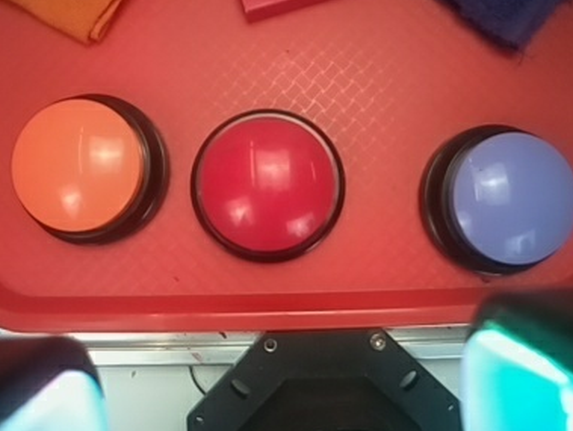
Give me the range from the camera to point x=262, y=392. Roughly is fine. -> Around 25cm.
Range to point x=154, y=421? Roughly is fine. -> Around 29cm.
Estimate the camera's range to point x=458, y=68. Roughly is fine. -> Around 29cm.
